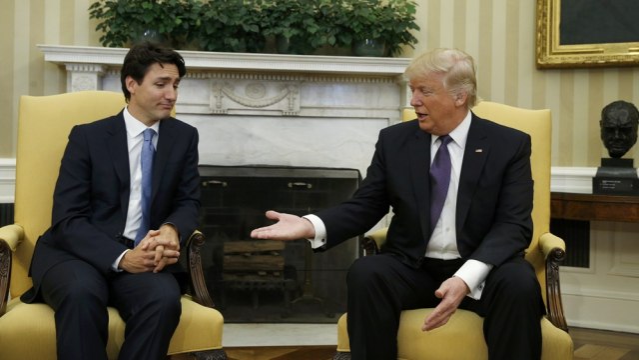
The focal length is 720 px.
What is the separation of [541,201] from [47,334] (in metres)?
1.78

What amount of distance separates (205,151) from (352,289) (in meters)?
2.22

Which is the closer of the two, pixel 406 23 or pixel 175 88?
pixel 175 88

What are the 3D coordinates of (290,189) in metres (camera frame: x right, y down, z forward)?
(-0.17, 0.05, 4.18)

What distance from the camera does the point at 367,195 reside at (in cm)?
249

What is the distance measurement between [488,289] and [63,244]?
1362 mm

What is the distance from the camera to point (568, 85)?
13.9 feet

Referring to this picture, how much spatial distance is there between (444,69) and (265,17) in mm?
1893

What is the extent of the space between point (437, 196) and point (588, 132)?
2229 mm

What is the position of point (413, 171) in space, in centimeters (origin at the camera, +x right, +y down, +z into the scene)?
(31, -3, 239)

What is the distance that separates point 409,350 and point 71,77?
2.74m

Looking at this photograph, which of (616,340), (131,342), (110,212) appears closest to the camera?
(131,342)

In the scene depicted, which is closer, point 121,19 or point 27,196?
point 27,196

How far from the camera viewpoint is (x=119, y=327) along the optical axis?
7.03 feet

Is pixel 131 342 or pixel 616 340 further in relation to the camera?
pixel 616 340

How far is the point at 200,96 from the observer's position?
419 centimetres

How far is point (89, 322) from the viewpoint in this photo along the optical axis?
2.03 meters

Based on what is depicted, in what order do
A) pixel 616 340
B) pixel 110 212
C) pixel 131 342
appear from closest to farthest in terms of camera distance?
pixel 131 342
pixel 110 212
pixel 616 340

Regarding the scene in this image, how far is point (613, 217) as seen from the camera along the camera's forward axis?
3.51m

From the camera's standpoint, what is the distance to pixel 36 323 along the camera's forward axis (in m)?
2.09

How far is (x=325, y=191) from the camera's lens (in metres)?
4.21

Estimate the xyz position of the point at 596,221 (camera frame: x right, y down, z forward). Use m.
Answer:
(1.58, 0.24, 4.12)

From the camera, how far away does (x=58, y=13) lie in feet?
13.7
